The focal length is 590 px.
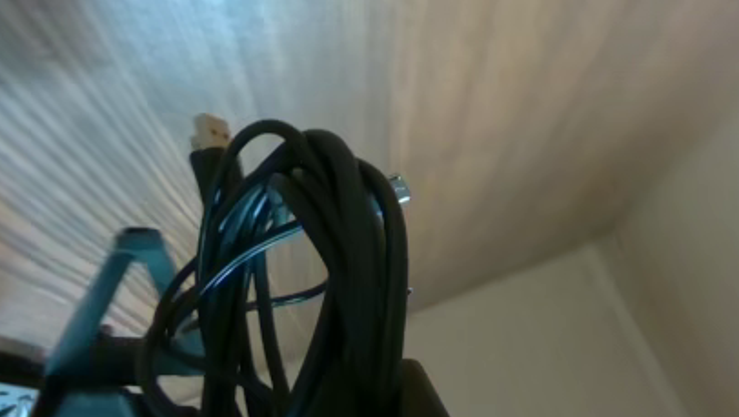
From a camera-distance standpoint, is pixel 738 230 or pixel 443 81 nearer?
pixel 443 81

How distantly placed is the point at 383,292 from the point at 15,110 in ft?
0.762

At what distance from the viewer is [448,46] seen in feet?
1.081

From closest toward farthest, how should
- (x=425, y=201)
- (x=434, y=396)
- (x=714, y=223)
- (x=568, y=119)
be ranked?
(x=434, y=396), (x=568, y=119), (x=425, y=201), (x=714, y=223)

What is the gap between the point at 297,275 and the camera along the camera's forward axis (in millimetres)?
595

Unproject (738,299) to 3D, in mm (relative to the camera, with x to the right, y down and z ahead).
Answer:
(460, 113, 727)

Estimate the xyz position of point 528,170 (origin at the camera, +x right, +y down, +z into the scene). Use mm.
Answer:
(153, -37, 564)

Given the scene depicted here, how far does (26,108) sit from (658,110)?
0.512 m

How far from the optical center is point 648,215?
83.6 cm

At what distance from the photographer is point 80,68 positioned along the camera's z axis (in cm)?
24.7

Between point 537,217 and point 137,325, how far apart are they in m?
0.469

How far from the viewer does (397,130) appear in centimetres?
39.7

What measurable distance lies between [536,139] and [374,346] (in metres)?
0.446

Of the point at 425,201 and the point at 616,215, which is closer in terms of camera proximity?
the point at 425,201

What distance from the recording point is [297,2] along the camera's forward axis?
0.257 meters

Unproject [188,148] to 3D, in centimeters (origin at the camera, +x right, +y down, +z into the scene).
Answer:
(-10.0, -3.3, 32.7)

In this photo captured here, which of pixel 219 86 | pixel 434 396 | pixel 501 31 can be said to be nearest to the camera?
pixel 434 396

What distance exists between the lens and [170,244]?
1.403ft

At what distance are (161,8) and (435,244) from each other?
1.581 feet

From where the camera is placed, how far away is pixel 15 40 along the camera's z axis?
223 mm

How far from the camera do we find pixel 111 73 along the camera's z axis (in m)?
0.256

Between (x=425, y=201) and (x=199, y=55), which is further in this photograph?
(x=425, y=201)
